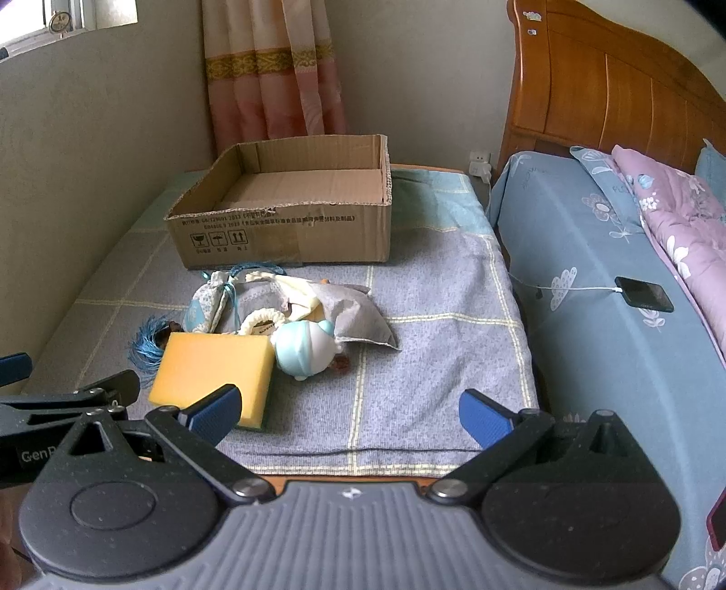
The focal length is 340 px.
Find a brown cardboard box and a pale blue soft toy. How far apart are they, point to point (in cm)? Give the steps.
Brown cardboard box: pixel (318, 209), depth: about 32.5 cm
Pale blue soft toy: pixel (306, 347), depth: about 25.7 cm
Difference in the image plane: about 12.9 cm
Depth difference = 32.5 - 25.7 = 6.8 cm
Total distance = sqrt(difference in the image plane^2 + depth difference^2) = sqrt(12.9^2 + 6.8^2) = 14.6 cm
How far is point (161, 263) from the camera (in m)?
0.399
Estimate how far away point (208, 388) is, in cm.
23.8
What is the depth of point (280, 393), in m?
0.273
